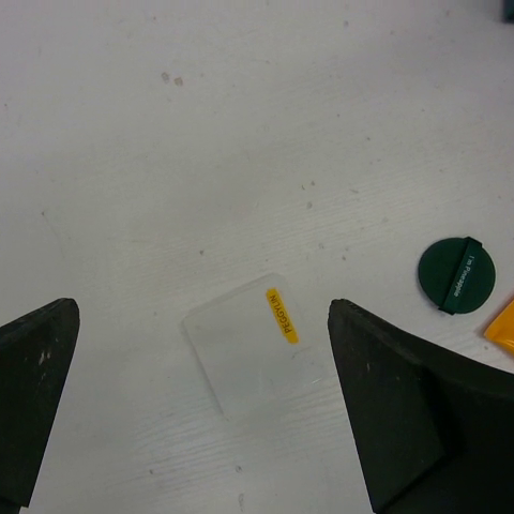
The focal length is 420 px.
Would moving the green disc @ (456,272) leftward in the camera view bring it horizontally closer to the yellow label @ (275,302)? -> Yes.
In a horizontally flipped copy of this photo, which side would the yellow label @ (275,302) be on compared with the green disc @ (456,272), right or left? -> Right.
